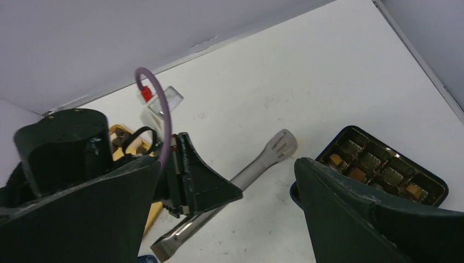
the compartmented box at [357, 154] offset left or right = right by 23.7 centimeters
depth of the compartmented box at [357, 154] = 43.6 centimeters
